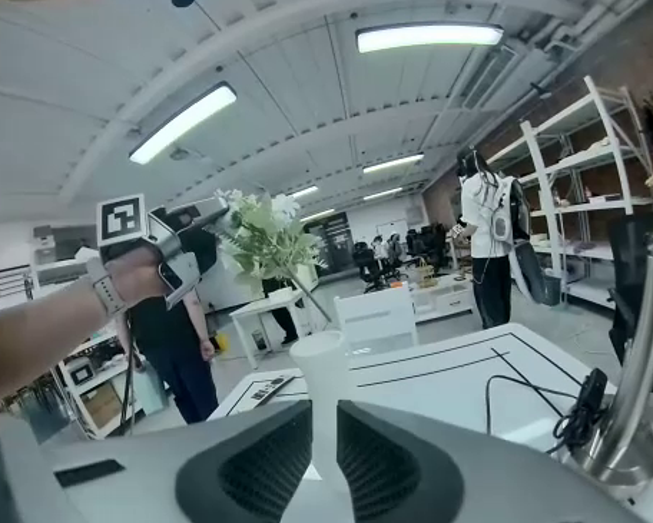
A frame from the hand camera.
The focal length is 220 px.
Determine the additional camera distance of the spot at (232, 162) over the spot at (231, 221). I need it in feet. No need to be exact. Number only.
Answer: 9
What's the depth to the spot at (447, 141) in feet? No need to be exact. Number only.
Answer: 13
Q: distance between the vase at (318, 364) and the spot at (267, 396) in feet? No need to be exact. Number only.
Answer: 1
Please tell me the depth of the spot at (446, 212) as seen from the camera. I need it in feet. No need to be exact. Number only.
Answer: 15
Estimate how far from the lens the spot at (418, 204) is. I need it in feet. No need to be exact. Number only.
Answer: 16
Which would the camera see as farther away: the vase at (318, 364) or the spot at (132, 251)?
Answer: spot at (132, 251)
Judging from the image, how far is the spot at (418, 204) from the spot at (232, 162) in feet? No need to be exact. Number only.
Answer: 13
